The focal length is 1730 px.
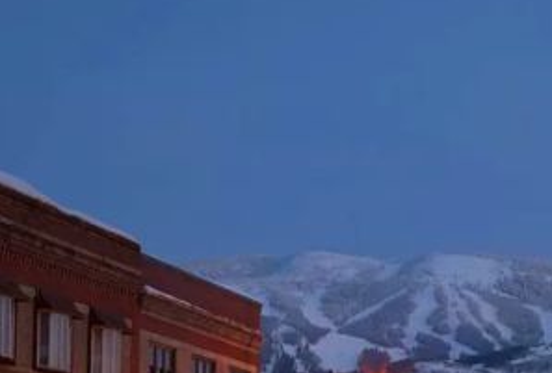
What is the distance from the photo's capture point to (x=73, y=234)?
52.3 metres

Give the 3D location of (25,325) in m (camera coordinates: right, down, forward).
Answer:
(-7.21, 4.00, 49.33)

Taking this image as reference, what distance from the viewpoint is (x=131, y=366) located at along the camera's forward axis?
5683cm

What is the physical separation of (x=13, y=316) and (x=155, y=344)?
11319 mm

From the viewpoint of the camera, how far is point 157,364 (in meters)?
59.6

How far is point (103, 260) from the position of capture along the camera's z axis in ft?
178

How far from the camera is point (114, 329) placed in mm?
54977

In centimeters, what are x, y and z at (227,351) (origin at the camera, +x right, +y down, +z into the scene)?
(-186, 637, 6645)

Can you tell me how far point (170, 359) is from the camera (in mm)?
60866

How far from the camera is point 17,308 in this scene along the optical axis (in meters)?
49.0

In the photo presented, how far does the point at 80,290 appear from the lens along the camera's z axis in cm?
5303

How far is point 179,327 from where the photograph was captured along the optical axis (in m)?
61.5

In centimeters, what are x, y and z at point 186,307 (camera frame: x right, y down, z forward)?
(-319, 432, 6178)
